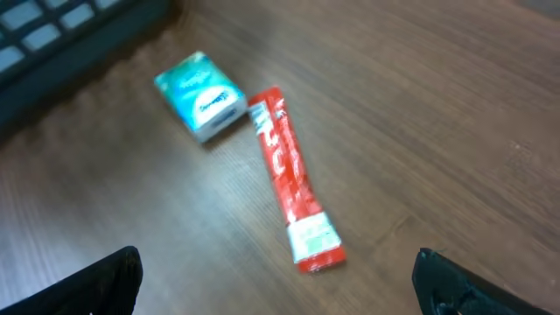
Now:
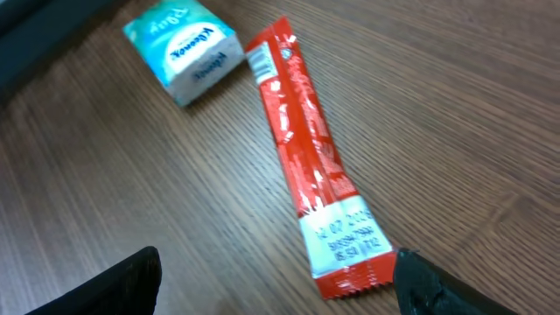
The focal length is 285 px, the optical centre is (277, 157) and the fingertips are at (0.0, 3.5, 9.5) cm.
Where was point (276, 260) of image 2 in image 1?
[270, 251]
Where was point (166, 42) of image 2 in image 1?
[194, 97]
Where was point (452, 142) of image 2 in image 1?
[376, 182]
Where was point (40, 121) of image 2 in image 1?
[74, 141]
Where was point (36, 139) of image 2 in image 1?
[72, 157]
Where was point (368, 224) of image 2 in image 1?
[328, 229]
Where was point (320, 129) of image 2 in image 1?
[301, 170]
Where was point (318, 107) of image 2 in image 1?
[300, 154]
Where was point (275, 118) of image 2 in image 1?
[271, 160]
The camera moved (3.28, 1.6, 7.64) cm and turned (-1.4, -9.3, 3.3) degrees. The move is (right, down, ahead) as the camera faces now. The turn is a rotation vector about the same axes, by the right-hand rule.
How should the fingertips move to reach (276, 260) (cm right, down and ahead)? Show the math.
Same point in image 1: (270, 251)
Lens distortion: small
Corrected for the turn = (270, 251) rotated by (1.4, 9.3, -3.3) degrees = (322, 243)
Shift in x = 322 - 276 = 46 px
Pixels from centre = 322 - 277 = 45 px
Depth = (focal length * move right - pixels from centre * move ahead) / shift = (285 * 3.28 - 45 * 7.64) / 46 = (934.8 - 343.8) / 46 = 591 / 46 = 12.8 cm
Right of the camera = (x - centre x) * depth / focal length = (276 - 277) * 12.8 / 285 = 0.0 cm
Down from the camera = (y - centre y) * depth / focal length = (260 - 157) * 12.8 / 285 = 4.6 cm
Offset = (right, down, depth) - fingertips = (0.0, 4.6, 12.8) - (0.0, 3.5, 9.5) = (0.0, 1.1, 3.3) cm
Would closing now pinch that exact spot? no
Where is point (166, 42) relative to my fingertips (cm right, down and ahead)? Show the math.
Same point in image 1: (194, 97)
Lens distortion: small
Corrected for the turn = (194, 97) rotated by (1.4, 9.3, -3.3) degrees = (239, 95)
Shift in x = 239 - 166 = 73 px
Pixels from centre = 239 - 277 = -38 px
Depth = (focal length * move right - pixels from centre * move ahead) / shift = (285 * 3.28 - (-38) * 7.64) / 73 = (934.8 - (-290.32)) / 73 = 1225.12 / 73 = 16.8 cm
Right of the camera = (x - centre x) * depth / focal length = (166 - 277) * 16.8 / 285 = -6.5 cm
Down from the camera = (y - centre y) * depth / focal length = (42 - 157) * 16.8 / 285 = -6.8 cm
Offset = (right, down, depth) - fingertips = (-6.5, -6.8, 16.8) - (0.0, 3.5, 9.5) = (-6.5, -10.3, 7.3) cm
Would closing now pinch that exact spot? no
